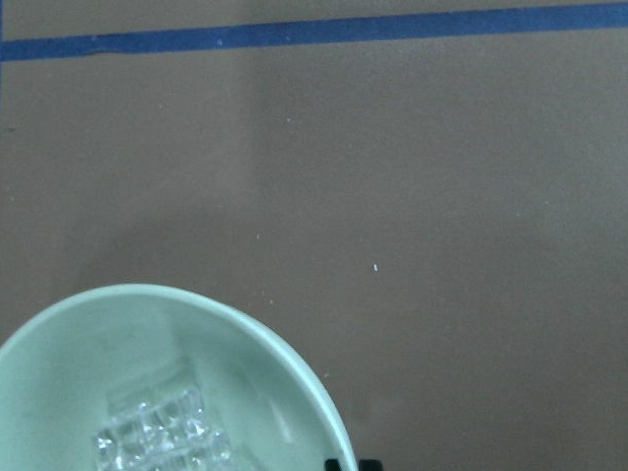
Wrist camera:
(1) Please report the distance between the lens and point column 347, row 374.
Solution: About 196 millimeters.
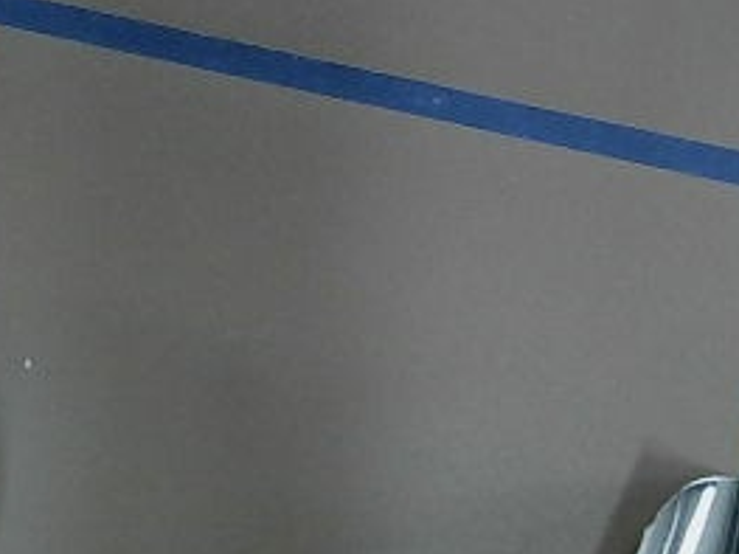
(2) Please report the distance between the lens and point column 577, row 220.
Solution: About 381 millimeters.
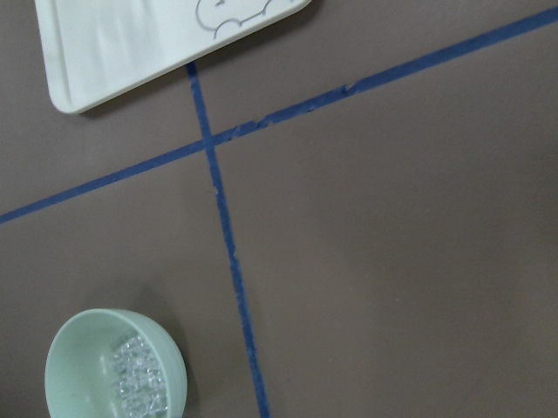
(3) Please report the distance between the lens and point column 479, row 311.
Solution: About 278 millimeters.
